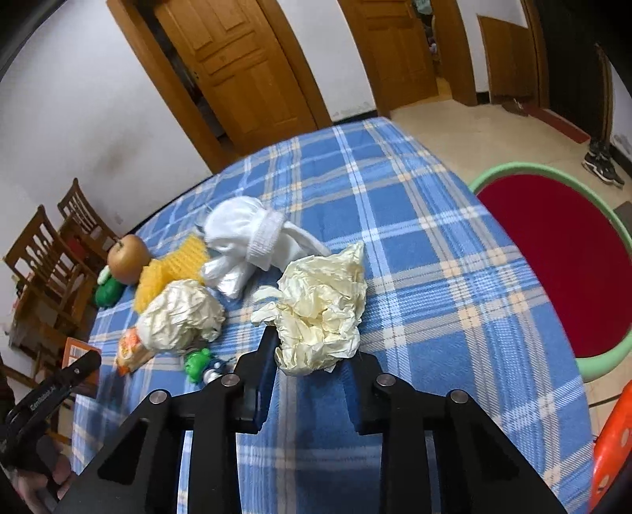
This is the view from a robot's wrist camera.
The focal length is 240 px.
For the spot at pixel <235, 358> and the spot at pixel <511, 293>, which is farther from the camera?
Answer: The spot at pixel <235, 358>.
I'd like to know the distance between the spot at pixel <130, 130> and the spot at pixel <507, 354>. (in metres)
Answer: 2.153 m.
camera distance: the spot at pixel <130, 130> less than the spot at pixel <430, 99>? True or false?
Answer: True.
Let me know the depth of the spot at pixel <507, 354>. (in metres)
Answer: 0.097 m.
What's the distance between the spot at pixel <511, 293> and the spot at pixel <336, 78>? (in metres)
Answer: 1.741 m.
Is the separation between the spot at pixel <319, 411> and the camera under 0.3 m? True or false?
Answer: True.
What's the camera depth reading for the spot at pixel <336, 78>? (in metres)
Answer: 1.262 m.
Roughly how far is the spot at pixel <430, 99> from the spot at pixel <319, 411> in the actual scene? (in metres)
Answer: 2.520 m.
